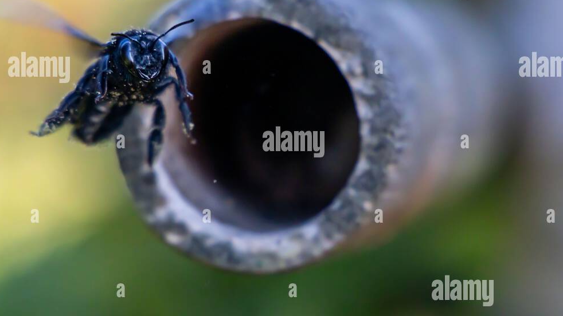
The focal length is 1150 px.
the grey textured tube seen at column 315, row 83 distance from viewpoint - 13.6 cm
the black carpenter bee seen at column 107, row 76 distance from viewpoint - 13.2 cm
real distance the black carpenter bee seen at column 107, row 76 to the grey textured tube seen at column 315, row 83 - 2.4 cm
